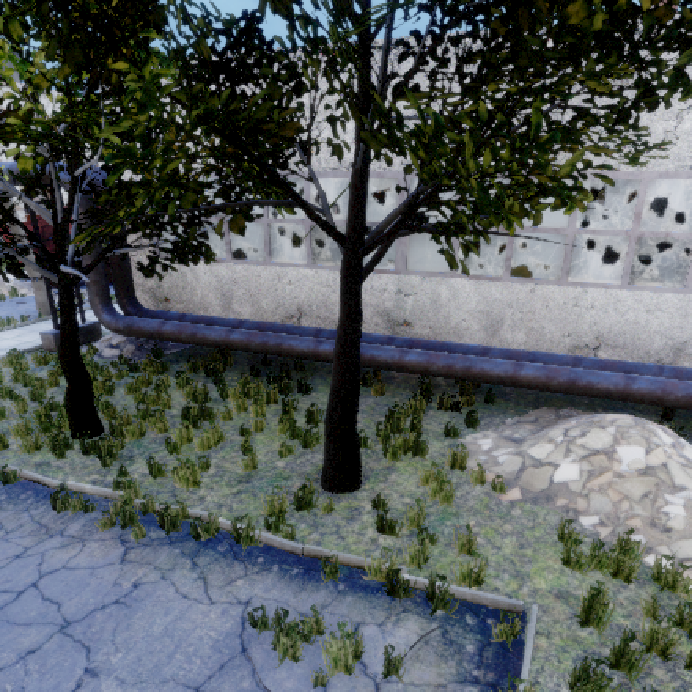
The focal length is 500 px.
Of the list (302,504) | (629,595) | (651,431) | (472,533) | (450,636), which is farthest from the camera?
(651,431)

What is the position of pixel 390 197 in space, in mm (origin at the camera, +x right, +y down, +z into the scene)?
(1278, -4092, 14442)

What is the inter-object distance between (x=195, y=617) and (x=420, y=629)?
105 inches

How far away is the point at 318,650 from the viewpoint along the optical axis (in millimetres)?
5335

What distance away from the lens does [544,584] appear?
6251mm

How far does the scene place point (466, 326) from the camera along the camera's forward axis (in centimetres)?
1311

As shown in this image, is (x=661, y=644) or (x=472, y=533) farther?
(x=472, y=533)

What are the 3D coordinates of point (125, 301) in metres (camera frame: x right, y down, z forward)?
(-6.69, -1.29, 15.69)

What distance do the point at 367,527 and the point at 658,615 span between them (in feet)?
12.7

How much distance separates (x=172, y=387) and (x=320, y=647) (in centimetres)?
896

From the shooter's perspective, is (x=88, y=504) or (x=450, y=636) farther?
(x=88, y=504)

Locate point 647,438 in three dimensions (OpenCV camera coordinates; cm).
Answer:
(504, 156, 814)

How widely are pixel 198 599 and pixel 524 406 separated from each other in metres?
8.54

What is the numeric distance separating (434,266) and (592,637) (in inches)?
406

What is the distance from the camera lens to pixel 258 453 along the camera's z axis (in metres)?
9.64

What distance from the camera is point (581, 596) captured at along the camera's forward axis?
227 inches

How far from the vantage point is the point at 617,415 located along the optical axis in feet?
29.4

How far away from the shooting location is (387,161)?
6120 mm

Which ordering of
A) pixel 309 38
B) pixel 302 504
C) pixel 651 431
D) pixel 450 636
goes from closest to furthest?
1. pixel 309 38
2. pixel 450 636
3. pixel 302 504
4. pixel 651 431

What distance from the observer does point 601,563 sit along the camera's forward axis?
6402 millimetres

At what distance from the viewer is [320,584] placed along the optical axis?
20.7ft

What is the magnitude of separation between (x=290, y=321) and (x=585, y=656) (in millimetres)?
11715
